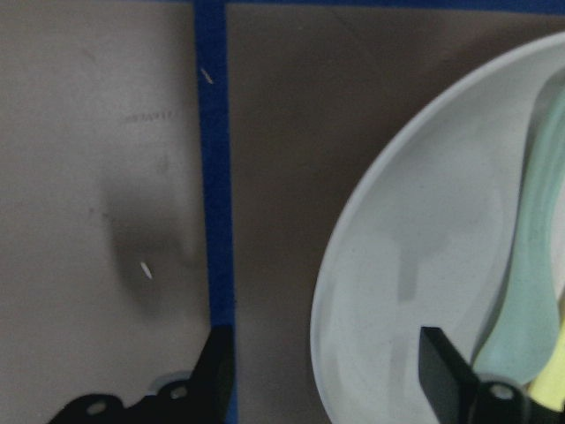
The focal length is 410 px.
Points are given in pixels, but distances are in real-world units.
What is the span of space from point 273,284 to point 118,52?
0.348 ft

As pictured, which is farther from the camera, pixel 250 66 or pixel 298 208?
pixel 298 208

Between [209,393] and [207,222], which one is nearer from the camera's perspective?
[209,393]

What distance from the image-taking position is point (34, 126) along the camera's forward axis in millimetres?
137

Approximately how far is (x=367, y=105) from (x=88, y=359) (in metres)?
0.154

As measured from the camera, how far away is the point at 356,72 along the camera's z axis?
0.152 metres

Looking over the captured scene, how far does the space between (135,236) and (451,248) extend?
0.132 meters

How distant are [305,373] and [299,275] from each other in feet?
0.178

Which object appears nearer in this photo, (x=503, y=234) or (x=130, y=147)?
(x=130, y=147)

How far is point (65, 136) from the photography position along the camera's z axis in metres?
0.140

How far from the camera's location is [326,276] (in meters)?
0.169

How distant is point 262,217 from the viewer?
16.5cm

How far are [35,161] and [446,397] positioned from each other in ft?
0.508

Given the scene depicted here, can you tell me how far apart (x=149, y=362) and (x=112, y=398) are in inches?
3.02

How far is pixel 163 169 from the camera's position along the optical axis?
150 millimetres

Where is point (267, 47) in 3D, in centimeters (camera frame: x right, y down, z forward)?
(-0.6, -5.8, 14.3)

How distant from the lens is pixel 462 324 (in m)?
0.194

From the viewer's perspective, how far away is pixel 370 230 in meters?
0.167

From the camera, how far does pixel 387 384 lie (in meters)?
0.198

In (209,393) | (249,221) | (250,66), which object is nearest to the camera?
(209,393)

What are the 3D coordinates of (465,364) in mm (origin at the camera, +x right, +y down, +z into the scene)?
(55, 46, 124)

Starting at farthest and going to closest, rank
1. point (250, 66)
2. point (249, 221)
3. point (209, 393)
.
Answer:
1. point (249, 221)
2. point (250, 66)
3. point (209, 393)

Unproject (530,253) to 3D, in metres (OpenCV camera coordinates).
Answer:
(0.108, 0.018, 0.180)
